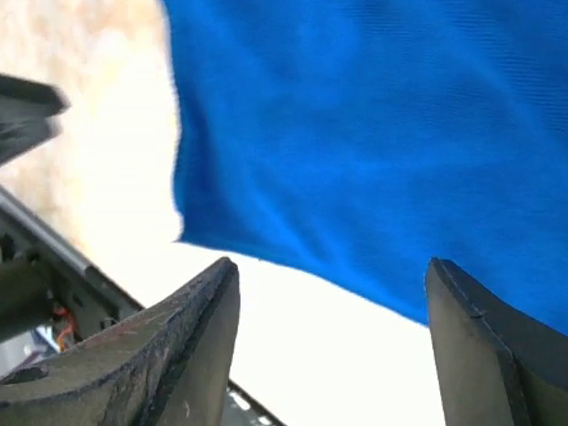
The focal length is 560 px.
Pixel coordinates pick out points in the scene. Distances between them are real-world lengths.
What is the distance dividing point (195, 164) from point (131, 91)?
0.272 feet

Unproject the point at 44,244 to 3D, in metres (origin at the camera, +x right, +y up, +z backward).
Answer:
(-0.200, -0.026, -0.494)

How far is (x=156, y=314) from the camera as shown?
10.7 cm

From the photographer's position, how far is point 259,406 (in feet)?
1.19

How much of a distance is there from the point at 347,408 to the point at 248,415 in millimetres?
91

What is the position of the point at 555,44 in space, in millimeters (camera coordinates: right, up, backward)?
(90, 56, -171)

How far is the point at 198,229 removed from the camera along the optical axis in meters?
0.31

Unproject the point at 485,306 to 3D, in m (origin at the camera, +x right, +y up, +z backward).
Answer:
(0.039, -0.018, -0.103)

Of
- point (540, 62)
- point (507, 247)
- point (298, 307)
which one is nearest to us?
point (540, 62)

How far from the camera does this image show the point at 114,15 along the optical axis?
1.112 feet

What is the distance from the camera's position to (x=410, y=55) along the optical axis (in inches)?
8.15

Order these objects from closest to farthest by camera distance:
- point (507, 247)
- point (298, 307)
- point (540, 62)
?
point (540, 62)
point (507, 247)
point (298, 307)

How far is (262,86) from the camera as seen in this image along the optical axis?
0.861 feet

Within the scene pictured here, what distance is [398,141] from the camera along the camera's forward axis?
22.1cm

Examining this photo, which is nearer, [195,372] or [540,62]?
[195,372]

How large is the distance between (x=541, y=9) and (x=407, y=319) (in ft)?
0.46

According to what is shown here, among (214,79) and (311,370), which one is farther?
(311,370)

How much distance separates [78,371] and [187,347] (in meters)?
0.03

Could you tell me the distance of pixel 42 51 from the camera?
41.0 cm

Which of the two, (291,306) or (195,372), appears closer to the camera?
(195,372)

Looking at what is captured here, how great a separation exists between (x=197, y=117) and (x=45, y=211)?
0.25 m

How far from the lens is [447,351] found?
119 mm
